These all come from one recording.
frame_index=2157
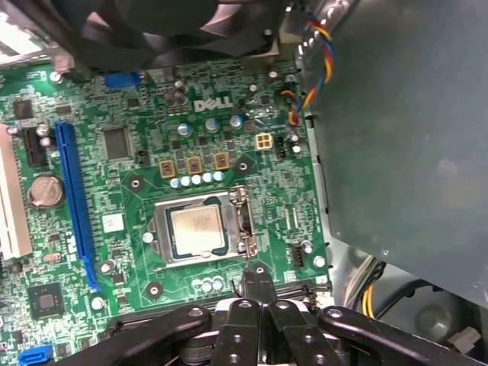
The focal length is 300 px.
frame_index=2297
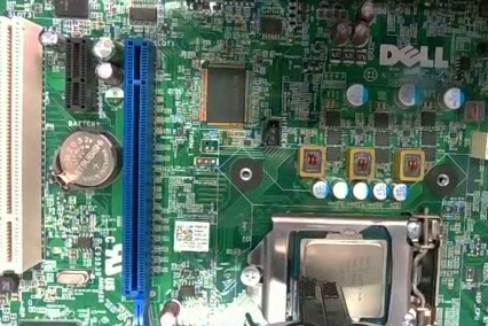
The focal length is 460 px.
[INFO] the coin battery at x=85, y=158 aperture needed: 23 millimetres
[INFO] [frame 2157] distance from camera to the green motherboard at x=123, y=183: 207 millimetres
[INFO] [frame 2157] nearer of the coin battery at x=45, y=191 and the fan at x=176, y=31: the fan
